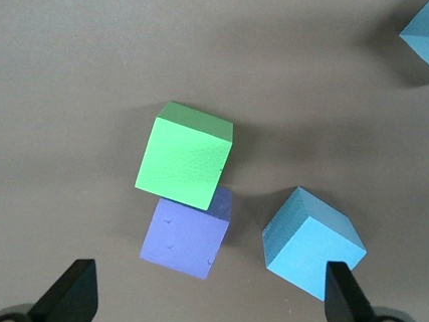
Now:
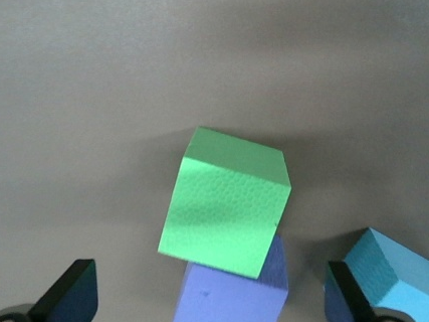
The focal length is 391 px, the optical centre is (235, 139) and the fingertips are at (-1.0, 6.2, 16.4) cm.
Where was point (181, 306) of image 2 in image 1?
[149, 231]
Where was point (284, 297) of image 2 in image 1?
[226, 226]
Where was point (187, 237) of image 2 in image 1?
[156, 177]
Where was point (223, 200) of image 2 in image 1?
[183, 150]
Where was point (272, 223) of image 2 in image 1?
[218, 169]
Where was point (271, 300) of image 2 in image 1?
[217, 229]
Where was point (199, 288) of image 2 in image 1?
[164, 217]
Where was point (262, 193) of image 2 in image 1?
[211, 146]
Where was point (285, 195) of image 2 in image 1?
[228, 148]
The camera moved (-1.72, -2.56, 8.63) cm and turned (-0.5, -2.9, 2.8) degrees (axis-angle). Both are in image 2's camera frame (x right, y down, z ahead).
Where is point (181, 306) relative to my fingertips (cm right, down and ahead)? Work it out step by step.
Same point in image 1: (149, 231)
Lens distortion: small
Corrected for the turn = (149, 231) rotated by (0.5, 2.9, -2.8) degrees = (174, 230)
Shift in y = 230 - 306 = -76 px
Pixels from centre = 230 - 139 = 91 px
Depth = (focal length * move down - pixels from centre * move ahead) / shift = (391 * (-2.56) - 91 * 8.63) / (-76) = (-1000.96 - 785.33) / (-76) = -1786.29 / (-76) = 23.5 cm
Right of the camera = (x - centre x) * depth / focal length = (181 - 235) * 23.5 / 391 = -3.2 cm
Down from the camera = (y - centre y) * depth / focal length = (306 - 139) * 23.5 / 391 = 10.0 cm
From the fingertips = (right, down, depth) - fingertips = (-3.2, 10.0, 23.5) - (-1.0, 6.2, 16.4) = (-2.2, 3.8, 7.1) cm
Is that point where the fingertips would close? no
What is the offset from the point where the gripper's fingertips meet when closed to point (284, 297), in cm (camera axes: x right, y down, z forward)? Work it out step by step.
Same point in image 1: (226, 226)
Lens distortion: small
Corrected for the turn = (226, 226) rotated by (0.5, 2.9, -2.8) degrees = (250, 222)
Shift in y = 222 - 297 = -75 px
Pixels from centre = 222 - 139 = 83 px
Depth = (focal length * move down - pixels from centre * move ahead) / shift = (391 * (-2.56) - 83 * 8.63) / (-75) = (-1000.96 - 716.29) / (-75) = -1717.25 / (-75) = 22.9 cm
Right of the camera = (x - centre x) * depth / focal length = (284 - 235) * 22.9 / 391 = 2.9 cm
Down from the camera = (y - centre y) * depth / focal length = (297 - 139) * 22.9 / 391 = 9.3 cm
From the fingertips = (right, down, depth) - fingertips = (2.9, 9.3, 22.9) - (-1.0, 6.2, 16.4) = (3.9, 3.1, 6.5) cm
Is that point where the fingertips would close? no
